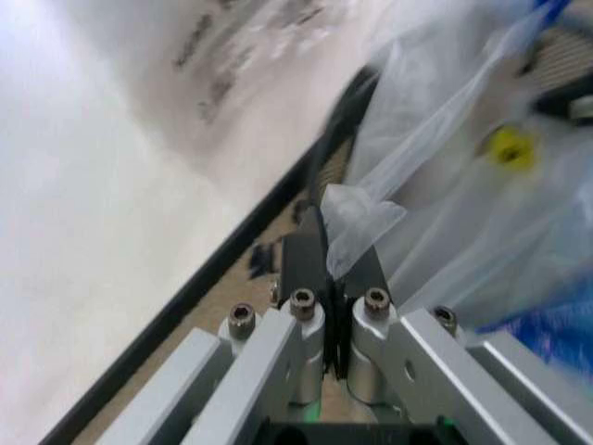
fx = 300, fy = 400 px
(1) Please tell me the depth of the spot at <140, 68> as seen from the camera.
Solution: Roughly 316 mm.
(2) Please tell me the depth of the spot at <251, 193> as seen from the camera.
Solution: Roughly 541 mm.
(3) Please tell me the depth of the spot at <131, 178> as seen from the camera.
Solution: Roughly 404 mm.
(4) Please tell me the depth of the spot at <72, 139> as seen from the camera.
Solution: Roughly 345 mm.
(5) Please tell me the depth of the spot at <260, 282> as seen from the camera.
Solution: Roughly 552 mm.
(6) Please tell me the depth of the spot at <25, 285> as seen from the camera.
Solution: Roughly 394 mm.
